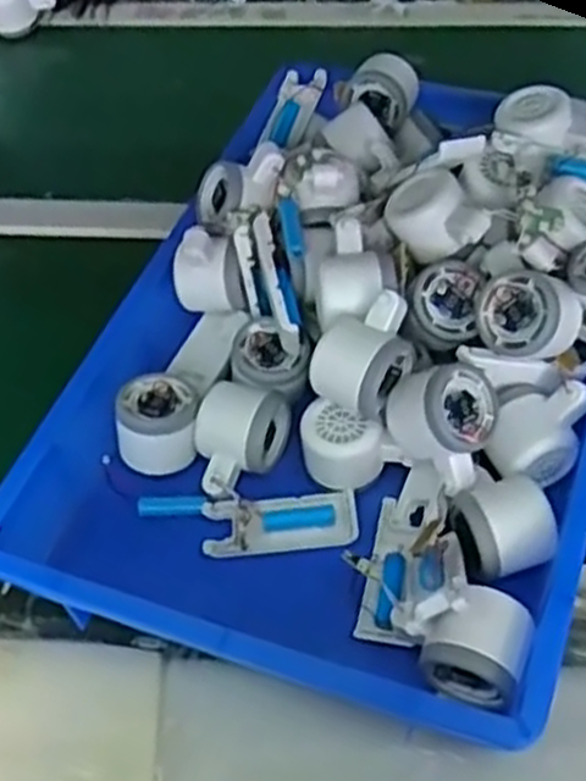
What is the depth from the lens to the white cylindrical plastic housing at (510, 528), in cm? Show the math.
Edge pixels: (487, 476), (520, 572)
True size parallel to the image plane ≈ 6.6 cm
Size in the image = √((520 - 487)² + (572 - 476)²) = 102 px
Focal length ≈ 930 px
Depth = focal length × true size / size in the image = 930 × 6.6 / 102 = 60.2 cm
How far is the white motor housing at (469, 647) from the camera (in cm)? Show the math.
Edge pixels: (494, 588), (457, 699)
True size parallel to the image plane ≈ 6.9 cm
Size in the image = √((494 - 457)² + (699 - 588)²) = 117 px
Depth = focal length × true size / size in the image = 930 × 6.9 / 117 = 54.8 cm
